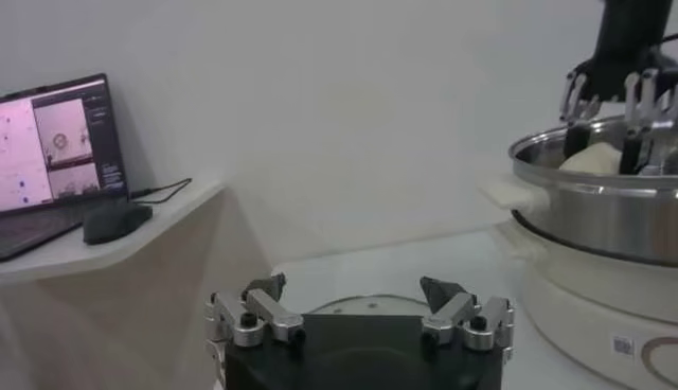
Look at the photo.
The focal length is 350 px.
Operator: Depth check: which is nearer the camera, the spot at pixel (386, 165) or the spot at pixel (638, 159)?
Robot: spot at pixel (638, 159)
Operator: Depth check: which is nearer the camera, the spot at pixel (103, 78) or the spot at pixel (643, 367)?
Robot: spot at pixel (643, 367)
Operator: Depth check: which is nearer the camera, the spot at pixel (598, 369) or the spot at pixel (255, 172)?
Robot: spot at pixel (598, 369)
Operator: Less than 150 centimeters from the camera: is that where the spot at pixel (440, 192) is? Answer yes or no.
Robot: yes
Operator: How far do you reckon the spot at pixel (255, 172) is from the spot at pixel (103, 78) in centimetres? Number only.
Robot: 34.4
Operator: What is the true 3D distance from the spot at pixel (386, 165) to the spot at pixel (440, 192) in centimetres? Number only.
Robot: 12.2
